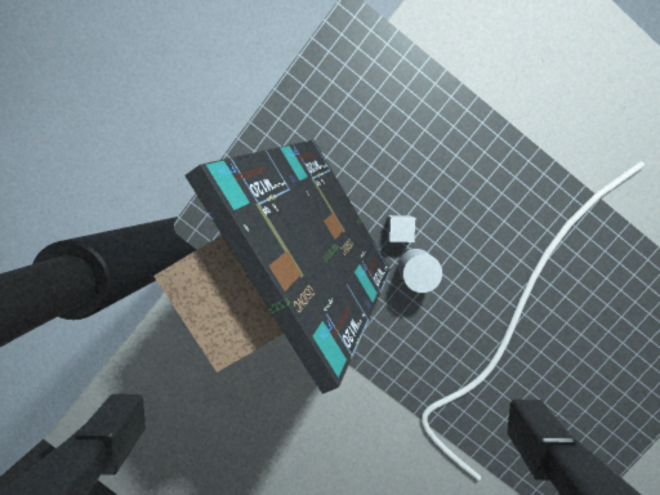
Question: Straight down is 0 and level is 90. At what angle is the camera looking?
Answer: 8 degrees

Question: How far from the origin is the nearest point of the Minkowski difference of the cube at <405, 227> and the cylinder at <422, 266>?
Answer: 1 cm

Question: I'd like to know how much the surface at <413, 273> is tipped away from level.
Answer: 0 degrees

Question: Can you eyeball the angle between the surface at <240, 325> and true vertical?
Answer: 90 degrees

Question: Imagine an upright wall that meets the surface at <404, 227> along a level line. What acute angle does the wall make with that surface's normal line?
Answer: 0 degrees

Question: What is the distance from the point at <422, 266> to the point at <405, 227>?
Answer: 5 cm

